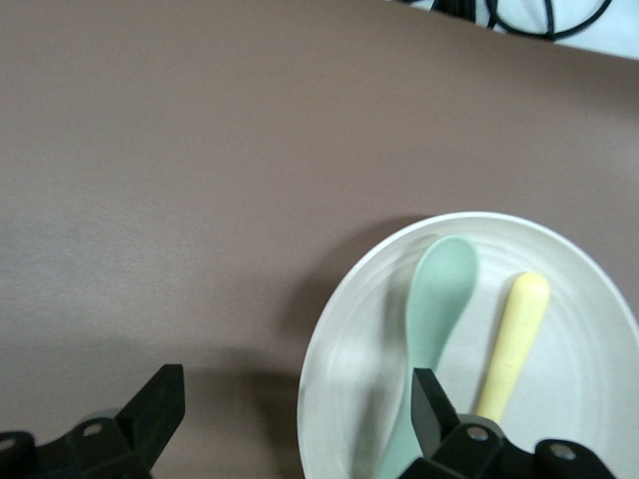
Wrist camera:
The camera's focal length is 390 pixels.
Prompt: Estimate the distance from the camera to pixel [557, 412].
Response: Around 22.7 cm

Prompt: Estimate how far from the lens pixel [295, 136] is.
Response: Around 22.1 cm

Prompt: Give me the depth of pixel [34, 202].
Response: Around 19.3 cm

Prompt: In this picture, how far from the camera is pixel [194, 301]?
Response: Around 20.1 cm

Prompt: Can you measure pixel [421, 248] to pixel [377, 187]?
Response: Around 4.4 cm

Prompt: What depth does the camera see pixel [377, 187] at?
Response: Around 22.7 cm

Prompt: Under 41 cm from the camera, pixel [92, 363]?
Response: Yes

Prompt: the depth at pixel [421, 248]?
Response: Around 21.7 cm

